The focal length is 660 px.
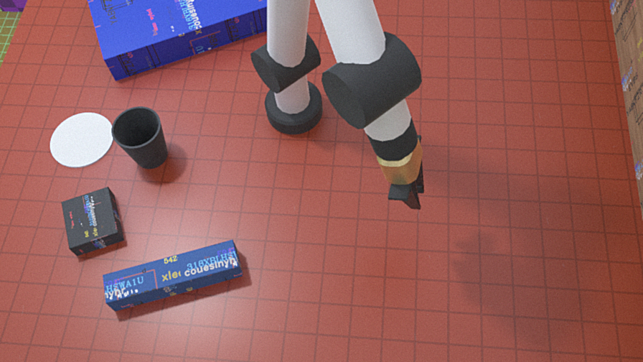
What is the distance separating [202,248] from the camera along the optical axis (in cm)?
93.4

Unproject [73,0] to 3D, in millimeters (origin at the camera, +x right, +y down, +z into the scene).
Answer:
(-466, -339, 1237)

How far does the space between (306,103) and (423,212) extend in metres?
0.251

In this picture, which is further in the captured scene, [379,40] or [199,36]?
[199,36]

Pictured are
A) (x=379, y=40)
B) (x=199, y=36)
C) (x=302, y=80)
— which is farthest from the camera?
(x=199, y=36)

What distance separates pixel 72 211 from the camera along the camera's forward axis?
98.6 centimetres

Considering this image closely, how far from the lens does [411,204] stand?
0.847 meters

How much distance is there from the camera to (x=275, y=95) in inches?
40.16

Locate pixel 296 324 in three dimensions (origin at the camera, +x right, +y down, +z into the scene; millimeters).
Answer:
(-35, 199, 913)

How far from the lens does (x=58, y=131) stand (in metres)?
1.090

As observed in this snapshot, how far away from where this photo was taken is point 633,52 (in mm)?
1025

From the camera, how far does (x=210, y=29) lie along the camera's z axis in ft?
3.662

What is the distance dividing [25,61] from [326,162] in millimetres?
583

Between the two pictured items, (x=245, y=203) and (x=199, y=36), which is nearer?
(x=245, y=203)

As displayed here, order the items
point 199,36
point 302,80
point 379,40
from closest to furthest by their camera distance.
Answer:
1. point 379,40
2. point 302,80
3. point 199,36

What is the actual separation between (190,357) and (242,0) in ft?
1.964

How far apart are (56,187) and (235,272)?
34.0 cm

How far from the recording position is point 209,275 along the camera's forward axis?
3.008 feet

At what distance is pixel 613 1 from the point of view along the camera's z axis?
3.702ft

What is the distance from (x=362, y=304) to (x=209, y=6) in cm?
57.2

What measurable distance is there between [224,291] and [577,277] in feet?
1.630

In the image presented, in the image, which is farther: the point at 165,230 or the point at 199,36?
the point at 199,36

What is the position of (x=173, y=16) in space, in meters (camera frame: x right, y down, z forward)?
(-0.253, -0.280, 1.122)
